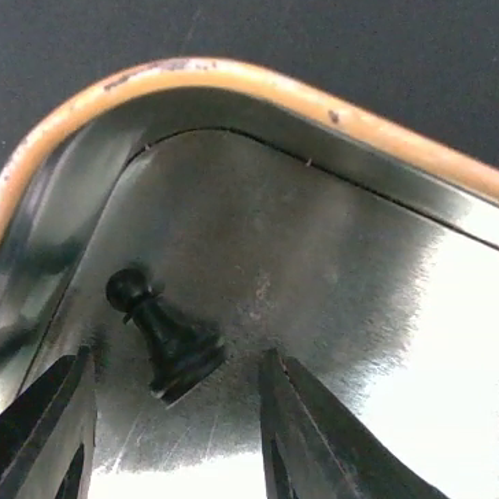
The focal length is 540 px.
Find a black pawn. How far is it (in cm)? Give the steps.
Location: (188, 353)
Edges: (138, 269), (196, 384)
Apparent span = sqrt((196 - 138)^2 + (384 - 269)^2) = 129 px
Physical span ≈ 2.4 cm
Depth = focal length * physical span / apparent span = 540 * 2.4 / 129 = 10.0 cm
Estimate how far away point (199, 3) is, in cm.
10.4
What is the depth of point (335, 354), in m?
0.100
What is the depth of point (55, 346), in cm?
10.3
